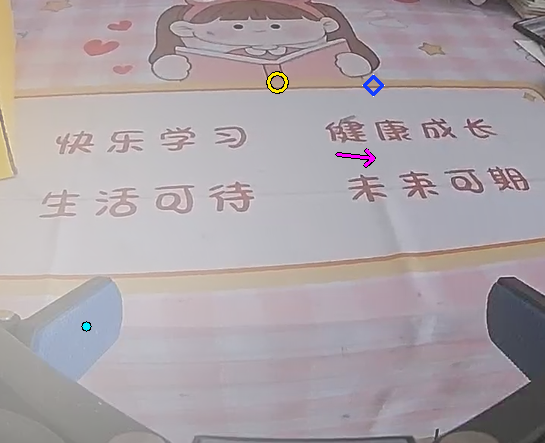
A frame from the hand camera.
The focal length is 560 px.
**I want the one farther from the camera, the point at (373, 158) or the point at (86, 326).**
point at (373, 158)

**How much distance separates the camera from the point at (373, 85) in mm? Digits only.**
473

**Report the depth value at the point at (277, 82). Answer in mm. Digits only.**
466

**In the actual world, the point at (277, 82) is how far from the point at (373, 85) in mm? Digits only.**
83

